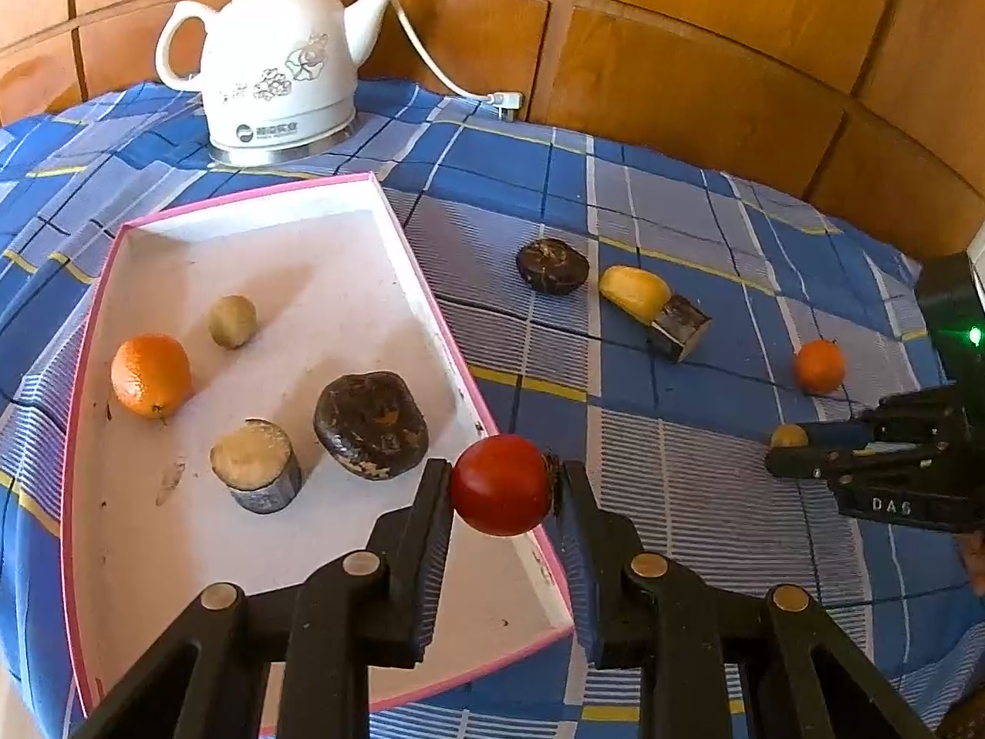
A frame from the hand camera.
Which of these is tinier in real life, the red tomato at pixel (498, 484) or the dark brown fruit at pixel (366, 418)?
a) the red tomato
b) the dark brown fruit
a

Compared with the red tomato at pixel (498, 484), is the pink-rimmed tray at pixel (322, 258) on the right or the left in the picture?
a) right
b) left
b

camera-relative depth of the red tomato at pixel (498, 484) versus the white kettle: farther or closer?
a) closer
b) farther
a

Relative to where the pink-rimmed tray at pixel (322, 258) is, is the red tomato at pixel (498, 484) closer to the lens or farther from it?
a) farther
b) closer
b

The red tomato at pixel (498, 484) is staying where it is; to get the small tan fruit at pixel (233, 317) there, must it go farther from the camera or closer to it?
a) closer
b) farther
a

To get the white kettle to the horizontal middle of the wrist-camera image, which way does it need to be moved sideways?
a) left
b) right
b

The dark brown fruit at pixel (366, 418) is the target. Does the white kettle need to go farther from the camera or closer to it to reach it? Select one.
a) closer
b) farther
a

